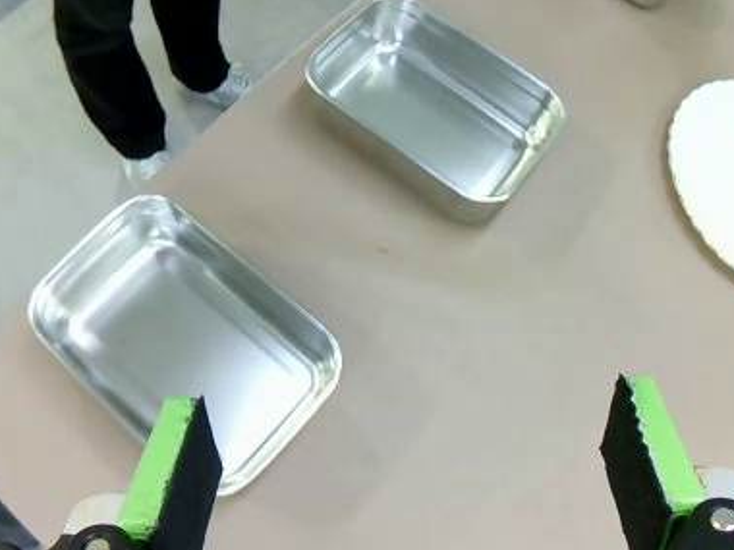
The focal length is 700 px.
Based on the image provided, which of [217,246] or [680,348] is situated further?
[680,348]

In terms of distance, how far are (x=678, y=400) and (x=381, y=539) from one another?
9.86 inches

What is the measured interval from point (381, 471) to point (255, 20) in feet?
4.874

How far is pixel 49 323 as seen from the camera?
428 mm

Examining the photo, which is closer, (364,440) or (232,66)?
(364,440)

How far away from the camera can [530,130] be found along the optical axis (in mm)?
554

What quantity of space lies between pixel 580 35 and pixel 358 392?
1.313 ft

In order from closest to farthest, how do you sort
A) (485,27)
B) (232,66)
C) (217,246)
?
(217,246)
(485,27)
(232,66)

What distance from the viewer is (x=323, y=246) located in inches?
20.28

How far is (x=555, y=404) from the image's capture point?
19.40 inches

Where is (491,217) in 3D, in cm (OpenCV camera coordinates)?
(9.4, -4.3, 52.1)

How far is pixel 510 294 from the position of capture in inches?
20.44

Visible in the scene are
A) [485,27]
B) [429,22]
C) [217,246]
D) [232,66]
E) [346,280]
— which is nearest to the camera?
[217,246]

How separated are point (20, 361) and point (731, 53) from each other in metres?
0.721

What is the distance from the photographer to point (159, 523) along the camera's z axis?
10.6cm

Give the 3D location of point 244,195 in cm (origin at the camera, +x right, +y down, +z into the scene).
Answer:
(-9.3, -5.9, 52.1)

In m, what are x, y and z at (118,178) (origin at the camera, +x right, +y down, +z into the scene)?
(-0.562, -0.213, 1.509)

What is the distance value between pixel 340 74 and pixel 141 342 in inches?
10.29

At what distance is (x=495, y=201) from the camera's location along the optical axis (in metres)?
0.488

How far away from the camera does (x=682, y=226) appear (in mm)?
559

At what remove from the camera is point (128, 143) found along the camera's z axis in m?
1.404

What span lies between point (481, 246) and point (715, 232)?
210 mm

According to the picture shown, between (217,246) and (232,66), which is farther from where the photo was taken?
(232,66)
